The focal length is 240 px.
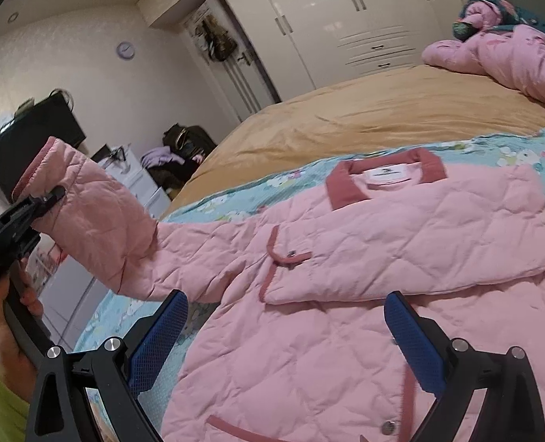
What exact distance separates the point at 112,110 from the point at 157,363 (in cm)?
230.4

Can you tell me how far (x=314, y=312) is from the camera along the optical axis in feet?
0.925

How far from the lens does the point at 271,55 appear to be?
6.940 ft

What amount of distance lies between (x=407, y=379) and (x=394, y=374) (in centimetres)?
1.5

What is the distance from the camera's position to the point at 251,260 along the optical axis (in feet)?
1.307

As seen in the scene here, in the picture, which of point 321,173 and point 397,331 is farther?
point 321,173

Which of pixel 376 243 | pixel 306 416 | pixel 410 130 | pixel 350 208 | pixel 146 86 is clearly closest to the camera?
pixel 306 416

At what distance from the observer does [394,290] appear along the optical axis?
232 millimetres

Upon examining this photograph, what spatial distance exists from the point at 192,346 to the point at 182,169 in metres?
1.645

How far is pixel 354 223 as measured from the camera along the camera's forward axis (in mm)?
320

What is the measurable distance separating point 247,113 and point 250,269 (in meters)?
3.182

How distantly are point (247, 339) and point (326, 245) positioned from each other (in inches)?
6.52

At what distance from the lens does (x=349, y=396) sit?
0.178m

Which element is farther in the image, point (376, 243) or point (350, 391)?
point (376, 243)

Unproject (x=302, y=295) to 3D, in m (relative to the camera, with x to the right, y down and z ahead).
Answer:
(0.037, 0.092, 0.288)

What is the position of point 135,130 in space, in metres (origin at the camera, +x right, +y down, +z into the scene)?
(-1.266, -0.828, 1.853)

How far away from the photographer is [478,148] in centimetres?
36.2

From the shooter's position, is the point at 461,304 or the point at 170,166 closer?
the point at 461,304

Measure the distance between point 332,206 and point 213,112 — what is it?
3111mm

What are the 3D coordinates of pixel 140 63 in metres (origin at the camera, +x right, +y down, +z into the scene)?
(-1.447, -1.692, 1.897)

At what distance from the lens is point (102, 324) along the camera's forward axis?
1.670 ft

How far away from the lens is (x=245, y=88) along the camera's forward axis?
279.7 centimetres

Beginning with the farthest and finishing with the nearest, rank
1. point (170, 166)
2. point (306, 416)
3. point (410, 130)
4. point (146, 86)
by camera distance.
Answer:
point (146, 86), point (170, 166), point (410, 130), point (306, 416)
